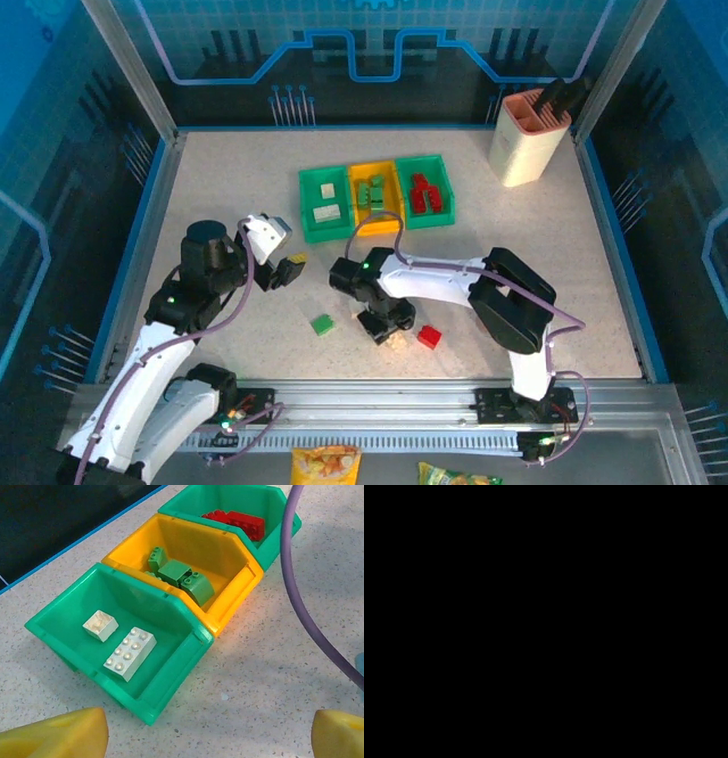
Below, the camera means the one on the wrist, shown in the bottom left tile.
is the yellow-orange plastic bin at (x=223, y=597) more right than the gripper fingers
yep

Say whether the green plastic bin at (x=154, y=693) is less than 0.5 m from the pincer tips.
yep

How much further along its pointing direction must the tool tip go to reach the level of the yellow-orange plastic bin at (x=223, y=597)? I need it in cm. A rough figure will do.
~27 cm

